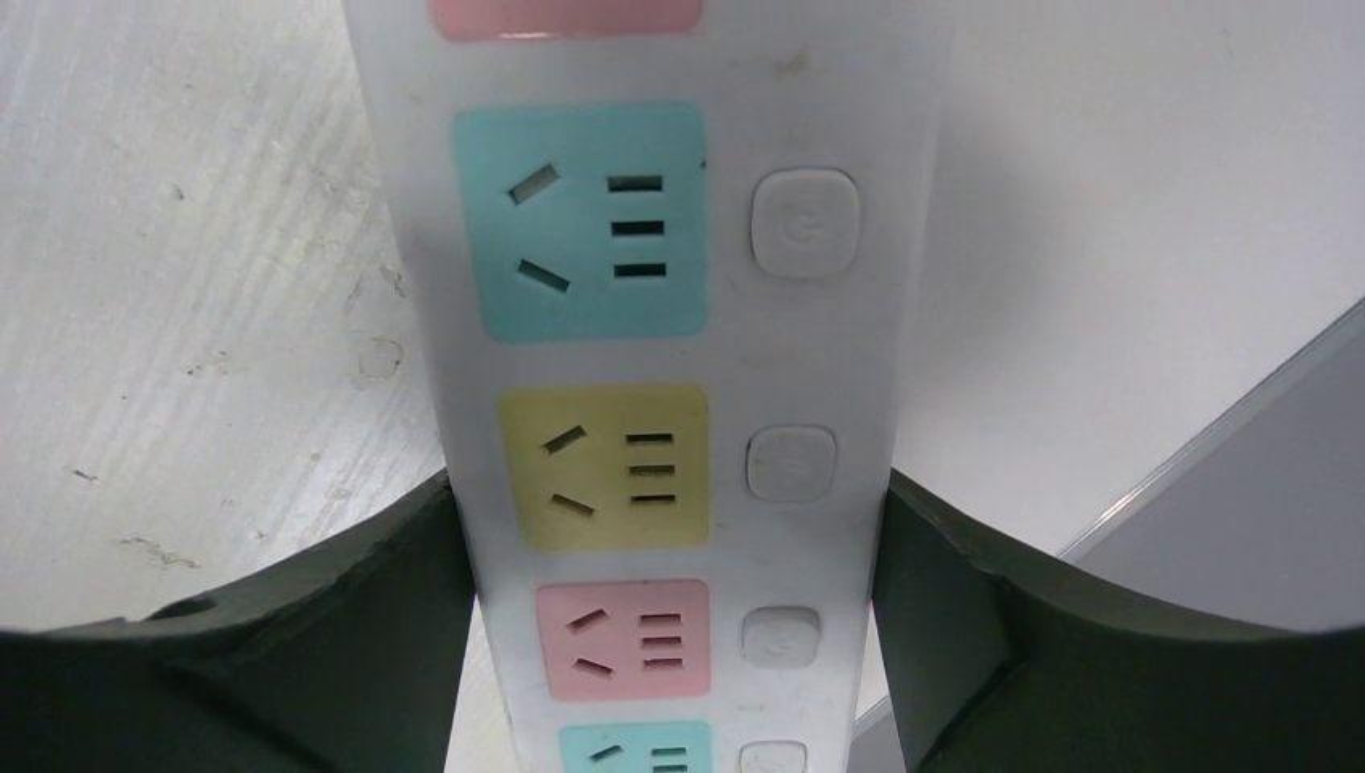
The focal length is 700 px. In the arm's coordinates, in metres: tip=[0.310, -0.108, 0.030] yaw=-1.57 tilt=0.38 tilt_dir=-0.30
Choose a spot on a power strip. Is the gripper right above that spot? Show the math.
Power strip: at (655, 157)
Spot straight below the gripper: (677, 475)
Offset right in the image ≈ -0.005 m
Offset up in the image ≈ 0.072 m
Image right, in the arm's axes = (cos(yaw), sin(yaw)) = (cos(-1.57), sin(-1.57)) = (0.001, -1.000)
Image up, in the arm's axes = (-sin(yaw), cos(yaw)) = (1.000, 0.001)
Move = offset right × image right + offset up × image up = -0.005 × (0.001, -1.000) + 0.072 × (1.000, 0.001) = (0.072, 0.005) m
Target = tip + move = (0.310, -0.108) + (0.072, 0.005) = (0.382, -0.103) m
Distance to move = √(0.072² + 0.005²) = 0.072 m
Lined up (within 0.02 m)? 0.072 ≥ 0.02, so no
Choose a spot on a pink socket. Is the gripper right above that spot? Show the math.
Pink socket: at (623, 628)
Spot straight below the gripper: (677, 475)
Offset right in the image ≈ -0.013 m
Offset up in the image ≈ -0.010 m
Image right, in the arm's axes = (cos(yaw), sin(yaw)) = (cos(-1.57), sin(-1.57)) = (0.001, -1.000)
Image up, in the arm's axes = (-sin(yaw), cos(yaw)) = (1.000, 0.001)
Move = offset right × image right + offset up × image up = -0.013 × (0.001, -1.000) + (-0.010) × (1.000, 0.001) = (-0.010, 0.013) m
Target = tip + move = (0.310, -0.108) + (-0.010, 0.013) = (0.300, -0.095) m
Distance to move = √((-0.010)² + 0.013²) = 0.016 m
Lined up (within 0.02 m)? 0.016 < 0.02, so yes
